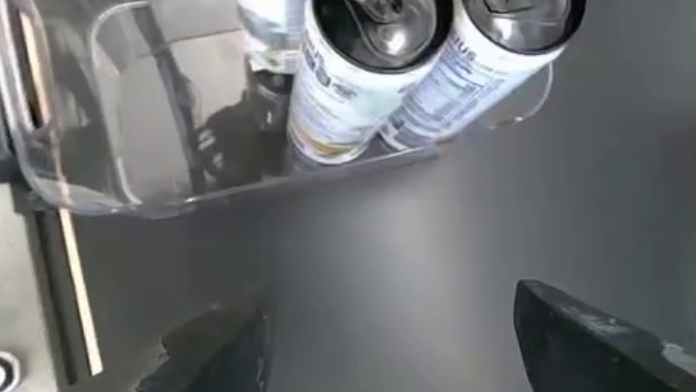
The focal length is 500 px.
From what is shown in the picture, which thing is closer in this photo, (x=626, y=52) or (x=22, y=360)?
(x=626, y=52)

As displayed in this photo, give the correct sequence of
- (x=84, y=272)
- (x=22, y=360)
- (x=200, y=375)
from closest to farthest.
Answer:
(x=200, y=375)
(x=84, y=272)
(x=22, y=360)

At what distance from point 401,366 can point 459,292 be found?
6.5 cm

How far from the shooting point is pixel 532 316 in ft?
0.31

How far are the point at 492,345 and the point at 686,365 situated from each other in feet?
0.94

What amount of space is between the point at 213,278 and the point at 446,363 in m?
0.17

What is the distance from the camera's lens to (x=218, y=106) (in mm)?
338

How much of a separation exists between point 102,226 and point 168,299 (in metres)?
0.06

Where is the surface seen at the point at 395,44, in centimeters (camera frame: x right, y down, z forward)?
(1.8, -5.7, 19.0)

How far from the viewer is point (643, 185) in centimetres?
37.7

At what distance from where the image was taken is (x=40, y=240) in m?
0.31

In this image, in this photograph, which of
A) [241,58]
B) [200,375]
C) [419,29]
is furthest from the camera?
[241,58]

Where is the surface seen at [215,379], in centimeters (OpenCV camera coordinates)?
(-1.9, 2.6, 6.9)

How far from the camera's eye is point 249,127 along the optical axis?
338mm

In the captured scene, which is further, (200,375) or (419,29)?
(419,29)

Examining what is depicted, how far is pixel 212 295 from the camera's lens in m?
0.32

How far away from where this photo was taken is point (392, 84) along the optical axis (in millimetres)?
196

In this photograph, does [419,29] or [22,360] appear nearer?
[419,29]

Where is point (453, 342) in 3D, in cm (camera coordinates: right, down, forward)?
(7.2, 10.0, 33.4)

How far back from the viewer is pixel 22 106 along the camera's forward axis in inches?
9.19

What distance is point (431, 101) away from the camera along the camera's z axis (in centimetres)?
25.0

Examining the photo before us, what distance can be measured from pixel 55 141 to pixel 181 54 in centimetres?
11.5

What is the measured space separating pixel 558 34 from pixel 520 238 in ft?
0.61
